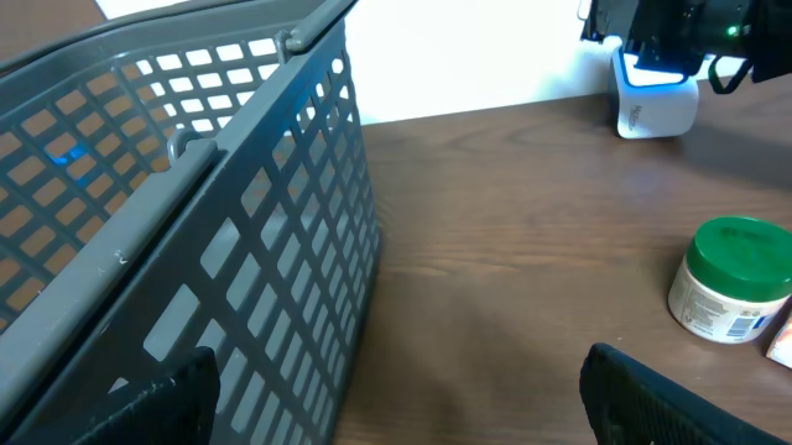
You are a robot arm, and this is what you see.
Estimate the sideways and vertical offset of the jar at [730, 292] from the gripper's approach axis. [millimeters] right 239 millimeters, down 98 millimeters
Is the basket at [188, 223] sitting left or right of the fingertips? left
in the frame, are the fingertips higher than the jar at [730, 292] no
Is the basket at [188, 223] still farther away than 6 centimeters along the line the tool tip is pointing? no
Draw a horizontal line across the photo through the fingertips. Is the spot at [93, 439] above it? no
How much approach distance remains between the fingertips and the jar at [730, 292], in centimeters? ~16.4 centimeters
